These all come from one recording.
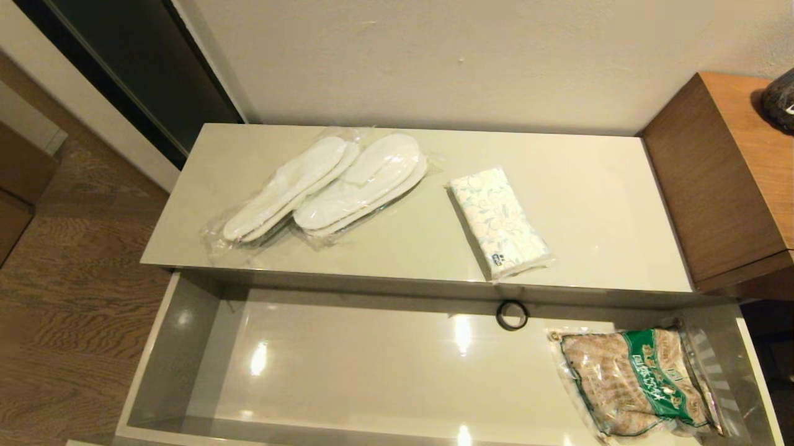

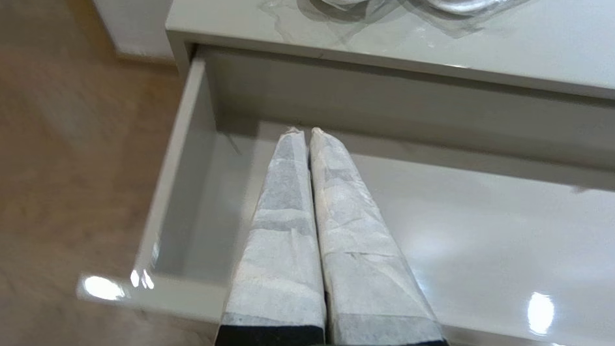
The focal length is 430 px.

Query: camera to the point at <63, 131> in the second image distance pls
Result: Depth: 106.6 cm.
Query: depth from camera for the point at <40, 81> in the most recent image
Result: Close to 112.1 cm.
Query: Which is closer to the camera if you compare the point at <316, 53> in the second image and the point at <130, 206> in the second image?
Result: That would be the point at <316, 53> in the second image.
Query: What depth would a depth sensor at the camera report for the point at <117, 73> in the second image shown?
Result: Estimated at 114.6 cm.
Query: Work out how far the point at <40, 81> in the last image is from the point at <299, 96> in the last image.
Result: They're about 92.6 cm apart.
